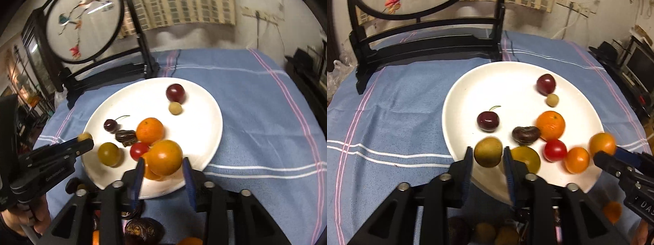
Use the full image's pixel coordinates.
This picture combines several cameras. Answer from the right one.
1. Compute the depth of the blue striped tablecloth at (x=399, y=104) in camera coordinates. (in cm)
around 21.0 centimetres
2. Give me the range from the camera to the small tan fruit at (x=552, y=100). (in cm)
around 22.0 centimetres
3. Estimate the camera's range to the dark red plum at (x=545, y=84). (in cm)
around 22.8 centimetres
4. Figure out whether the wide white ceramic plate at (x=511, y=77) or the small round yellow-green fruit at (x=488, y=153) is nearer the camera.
the small round yellow-green fruit
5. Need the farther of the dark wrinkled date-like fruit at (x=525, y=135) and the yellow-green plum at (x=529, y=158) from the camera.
the dark wrinkled date-like fruit
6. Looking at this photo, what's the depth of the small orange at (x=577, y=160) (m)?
around 0.134 metres
